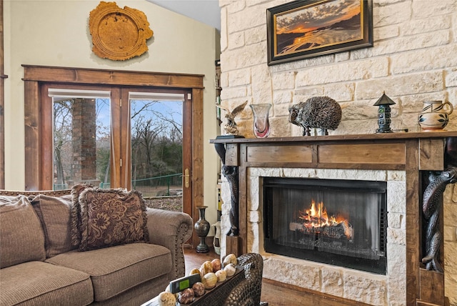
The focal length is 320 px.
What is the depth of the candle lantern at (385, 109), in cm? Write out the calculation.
Opposite edges: (384, 91), (384, 133)
Actual size across the line of sight ≈ 29.1 cm
Size in pixels = 133 - 91 = 42 px
Depth = focal length · actual size / size in pixels = 320 · 29.1 / 42 = 221.7 cm
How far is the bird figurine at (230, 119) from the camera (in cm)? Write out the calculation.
Opposite edges: (247, 100), (223, 134)
Actual size across the line of sight ≈ 38.4 cm
Size in pixels = √((247 - 223)² + (134 - 100)²) = 42 px
Depth = focal length · actual size / size in pixels = 320 · 38.4 / 42 = 292.6 cm
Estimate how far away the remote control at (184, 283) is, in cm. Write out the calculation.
Opposite edges: (169, 288), (201, 277)
Actual size across the line of sight ≈ 14.1 cm
Size in pixels = √((201 - 169)² + (288 - 277)²) = 34 px
Depth = focal length · actual size / size in pixels = 320 · 14.1 / 34 = 132.7 cm
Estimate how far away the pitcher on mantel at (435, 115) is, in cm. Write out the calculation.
Opposite edges: (419, 113), (452, 113)
Actual size across the line of sight ≈ 21.1 cm
Size in pixels = 452 - 419 = 33 px
Depth = focal length · actual size / size in pixels = 320 · 21.1 / 33 = 204.6 cm
